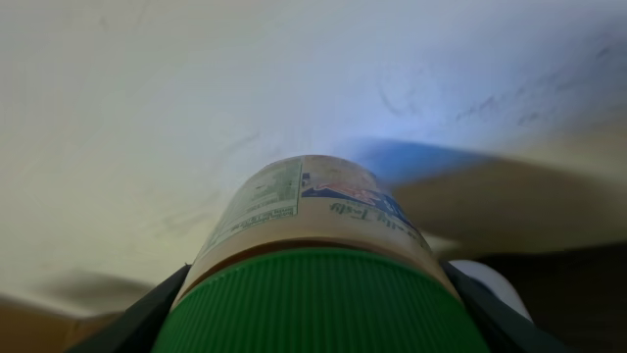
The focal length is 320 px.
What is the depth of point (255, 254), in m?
0.065
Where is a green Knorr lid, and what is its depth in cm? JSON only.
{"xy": [312, 299], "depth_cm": 5.2}
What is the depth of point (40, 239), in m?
0.333
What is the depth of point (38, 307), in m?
0.655
